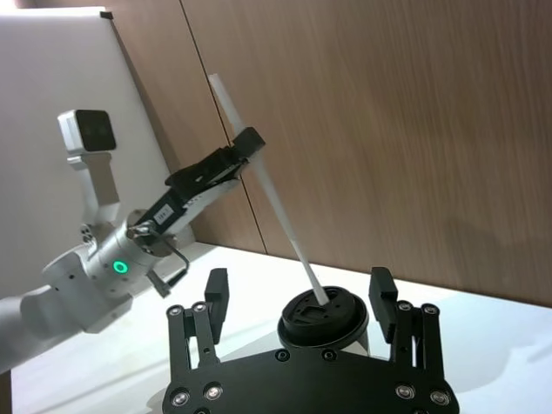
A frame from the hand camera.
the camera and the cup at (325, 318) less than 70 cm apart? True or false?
true
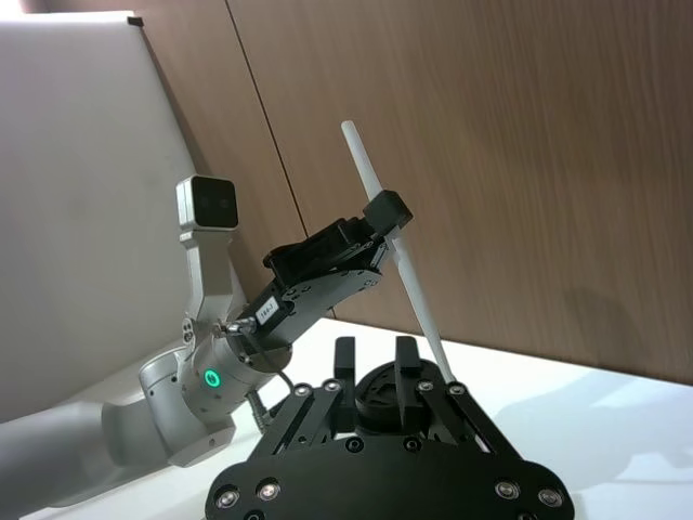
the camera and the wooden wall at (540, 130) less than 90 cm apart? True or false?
true
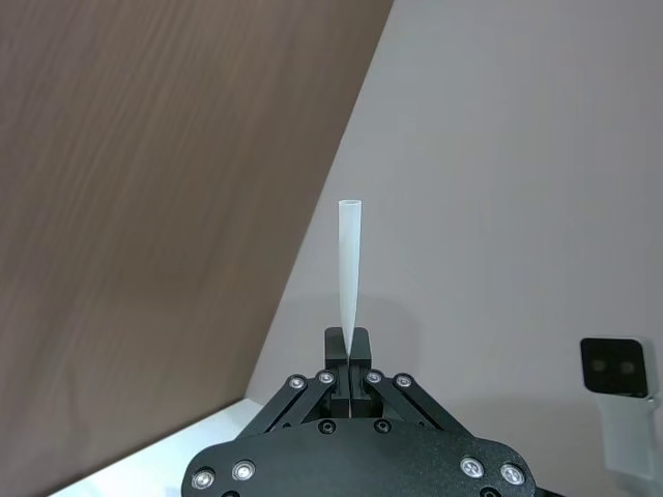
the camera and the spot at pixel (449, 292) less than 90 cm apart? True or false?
true
